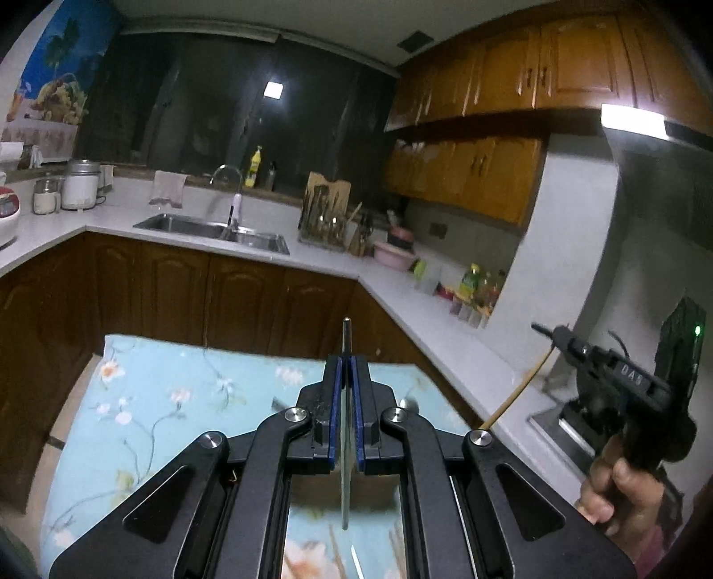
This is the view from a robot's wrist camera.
which one closer to camera, the spot at column 242, row 415 or the spot at column 183, row 136?
A: the spot at column 242, row 415
B: the spot at column 183, row 136
A: the spot at column 242, row 415
which one closer to camera, the spot at column 388, row 267 or the spot at column 341, row 280?
A: the spot at column 341, row 280
B: the spot at column 388, row 267
A: the spot at column 341, row 280
Say the depth of the spot at column 202, row 345.
A: 0.32 m
B: 0.50 m
C: 0.80 m
D: 1.27 m
D: 1.27 m
Depth estimate for the spot at column 449, row 289, please.
A: 1.43 m
B: 2.79 m
A: 1.43 m
please estimate depth for the spot at column 220, row 341
A: 1.30 m
B: 0.70 m
C: 0.20 m
D: 0.37 m
A: 1.30 m
